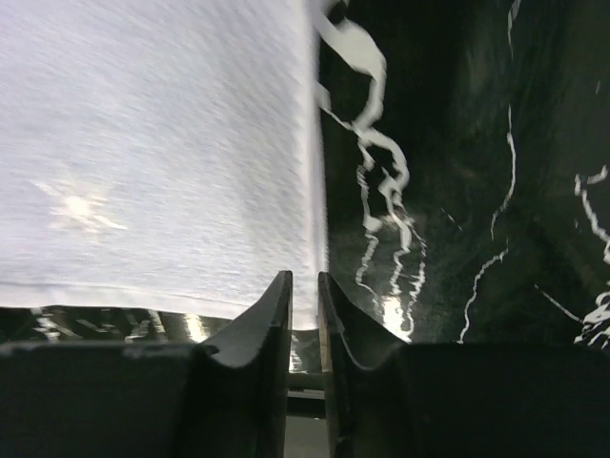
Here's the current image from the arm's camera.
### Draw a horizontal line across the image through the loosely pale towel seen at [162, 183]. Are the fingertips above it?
No.

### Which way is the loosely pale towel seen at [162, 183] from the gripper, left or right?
Going by the photo, left.

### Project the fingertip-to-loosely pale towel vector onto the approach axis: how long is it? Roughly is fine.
It's 5 centimeters.

